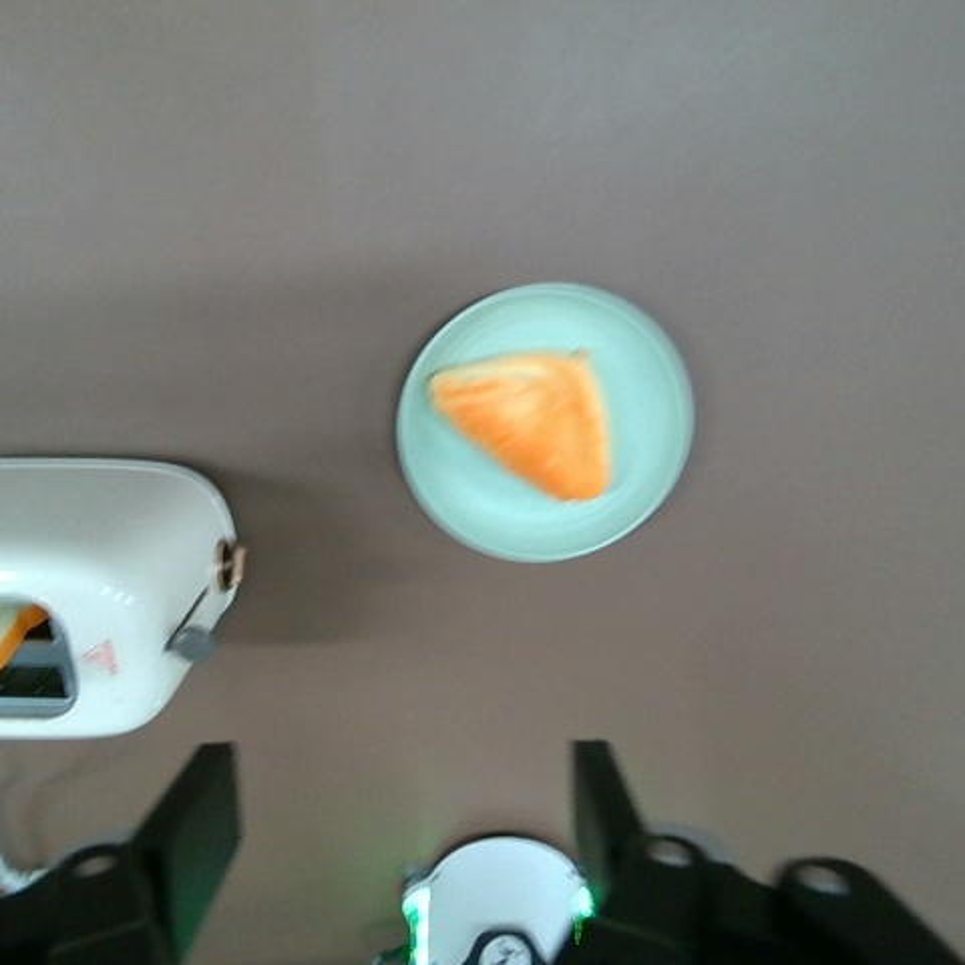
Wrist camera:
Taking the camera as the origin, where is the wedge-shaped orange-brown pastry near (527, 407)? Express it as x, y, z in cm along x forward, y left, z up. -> [50.8, -4.5, 5.1]
